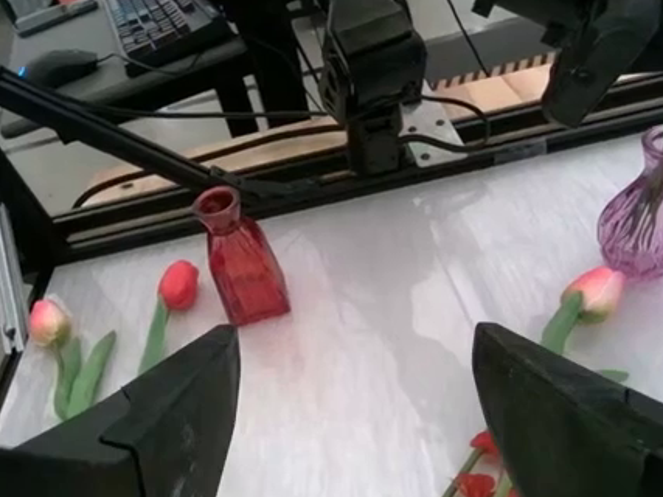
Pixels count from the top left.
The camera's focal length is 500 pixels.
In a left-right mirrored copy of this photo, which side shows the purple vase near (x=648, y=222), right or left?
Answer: Left
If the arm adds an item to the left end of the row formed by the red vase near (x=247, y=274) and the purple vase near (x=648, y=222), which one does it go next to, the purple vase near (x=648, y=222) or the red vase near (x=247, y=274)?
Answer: The red vase
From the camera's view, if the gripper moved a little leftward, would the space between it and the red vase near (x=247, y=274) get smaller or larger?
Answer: Smaller
